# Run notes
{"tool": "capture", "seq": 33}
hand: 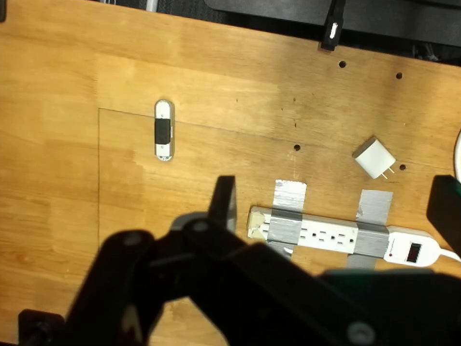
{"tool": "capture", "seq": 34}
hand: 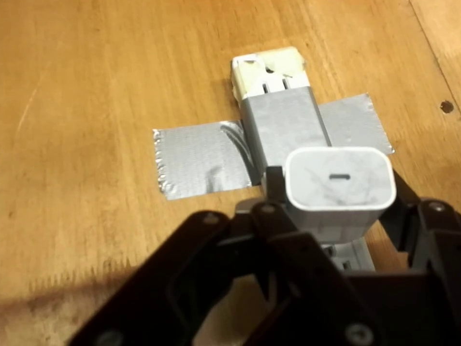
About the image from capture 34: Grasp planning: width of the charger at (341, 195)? Around 1.7 inches across.
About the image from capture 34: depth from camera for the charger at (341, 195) Depth: 5.5 inches.
